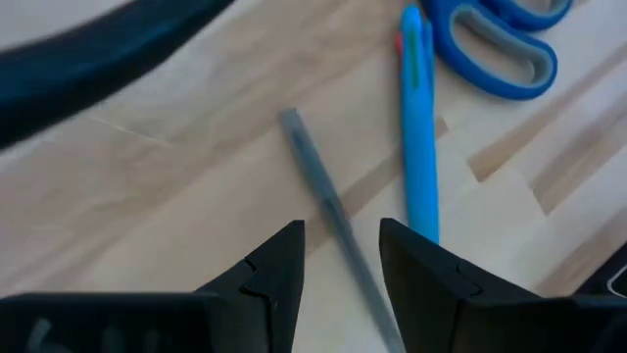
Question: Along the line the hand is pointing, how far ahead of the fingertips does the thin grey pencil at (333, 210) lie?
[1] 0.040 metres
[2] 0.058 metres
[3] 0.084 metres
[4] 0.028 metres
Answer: 1

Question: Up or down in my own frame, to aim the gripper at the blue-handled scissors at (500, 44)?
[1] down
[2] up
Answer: 2

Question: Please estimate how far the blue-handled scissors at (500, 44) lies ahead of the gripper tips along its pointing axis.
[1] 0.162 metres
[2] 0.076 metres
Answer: 2

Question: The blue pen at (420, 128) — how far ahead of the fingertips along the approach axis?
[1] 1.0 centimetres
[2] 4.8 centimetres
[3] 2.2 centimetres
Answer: 2

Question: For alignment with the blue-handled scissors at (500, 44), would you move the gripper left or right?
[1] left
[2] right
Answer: 2

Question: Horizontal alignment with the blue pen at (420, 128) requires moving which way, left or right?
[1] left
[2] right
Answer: 2

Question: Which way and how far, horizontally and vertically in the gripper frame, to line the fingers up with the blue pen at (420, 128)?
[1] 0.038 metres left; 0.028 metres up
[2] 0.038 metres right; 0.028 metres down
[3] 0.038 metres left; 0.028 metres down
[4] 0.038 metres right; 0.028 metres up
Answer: 4

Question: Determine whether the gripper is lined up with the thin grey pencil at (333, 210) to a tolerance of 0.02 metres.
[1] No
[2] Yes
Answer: 2

